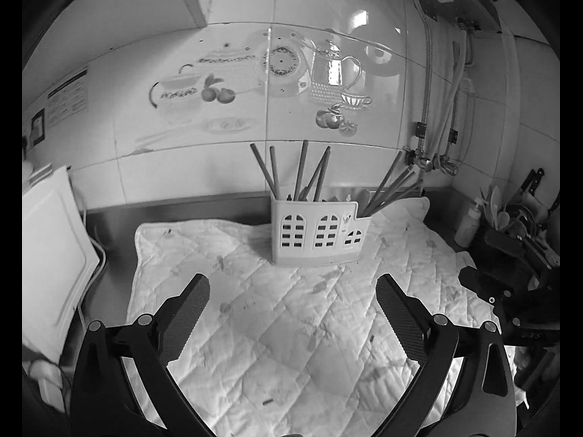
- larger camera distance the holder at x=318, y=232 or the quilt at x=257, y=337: holder
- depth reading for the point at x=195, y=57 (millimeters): 263
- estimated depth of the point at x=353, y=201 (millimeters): 422
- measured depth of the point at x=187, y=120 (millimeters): 323
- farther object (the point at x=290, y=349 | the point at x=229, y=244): point at x=229, y=244
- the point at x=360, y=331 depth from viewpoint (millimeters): 276
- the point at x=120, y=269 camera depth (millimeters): 345
